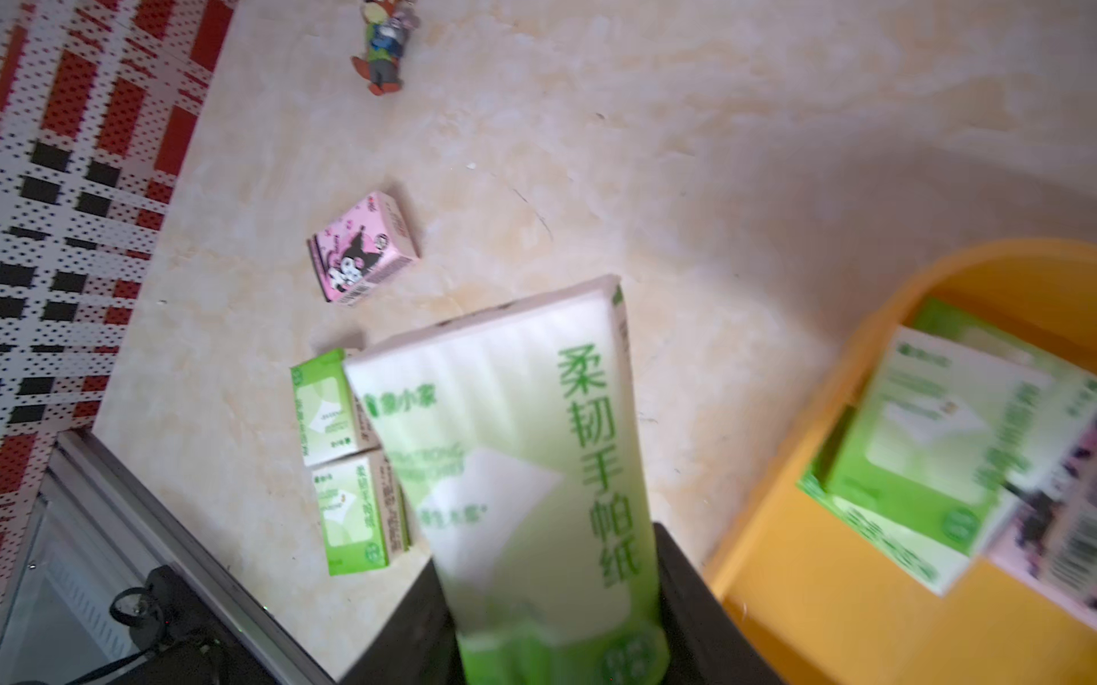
### Is the pink boxed pack at (363, 248) more than 0.04 m wide from edge to edge?
yes

### Hey, the place where the pink boxed pack at (363, 248) is: how would the green-and-white tissue pack at (497, 395) have to move to get there, in the camera's left/right, up/down and forward/back?
left by 0.131 m, up by 0.071 m, forward by 0.226 m

### Would a robot that picked up the green pack at (943, 422) and carried it to the pink boxed pack at (363, 248) need to move it farther from the camera or closer to the camera?
farther

### In the wrist camera image, which vertical direction is the green pack at (943, 422) from the pink boxed pack at (363, 248)? Reply with down or up.
down

### hey, in this photo is the green pack at (943, 422) on the left or right side of the green-and-white tissue pack at (497, 395)?
right

